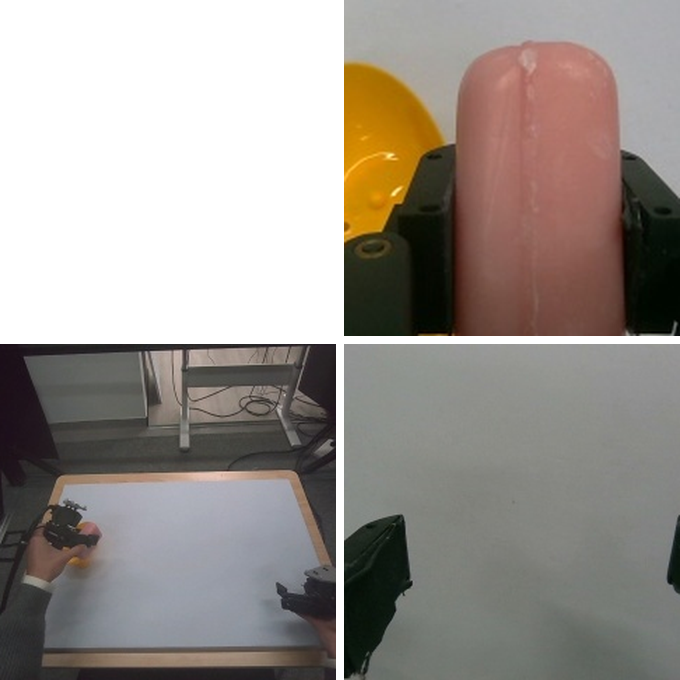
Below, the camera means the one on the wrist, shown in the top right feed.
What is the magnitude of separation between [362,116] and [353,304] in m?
0.12

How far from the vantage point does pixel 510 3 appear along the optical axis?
9.40 inches

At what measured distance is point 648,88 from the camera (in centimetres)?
22.9

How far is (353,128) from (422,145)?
29 mm

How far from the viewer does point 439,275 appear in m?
0.08

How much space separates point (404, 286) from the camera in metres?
0.07

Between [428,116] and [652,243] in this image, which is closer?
[652,243]

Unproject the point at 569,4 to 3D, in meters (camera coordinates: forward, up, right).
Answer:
(0.241, 0.088, 0.031)

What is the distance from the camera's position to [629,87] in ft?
0.75

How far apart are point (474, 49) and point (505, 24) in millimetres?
22

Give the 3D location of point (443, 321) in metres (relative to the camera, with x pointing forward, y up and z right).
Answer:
(0.080, -0.029, -0.013)

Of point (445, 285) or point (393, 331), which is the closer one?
point (393, 331)

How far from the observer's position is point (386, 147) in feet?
0.58

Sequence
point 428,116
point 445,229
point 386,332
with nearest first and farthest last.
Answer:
point 386,332 < point 445,229 < point 428,116

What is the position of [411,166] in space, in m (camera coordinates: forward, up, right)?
(0.179, 0.000, -0.042)

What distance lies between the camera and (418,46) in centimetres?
22.8

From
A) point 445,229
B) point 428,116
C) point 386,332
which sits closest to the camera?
point 386,332

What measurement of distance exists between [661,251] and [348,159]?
0.448ft

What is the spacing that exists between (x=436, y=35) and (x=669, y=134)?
0.427 ft

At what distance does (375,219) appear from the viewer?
0.582 feet

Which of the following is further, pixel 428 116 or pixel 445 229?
pixel 428 116

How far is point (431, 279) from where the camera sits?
78 mm
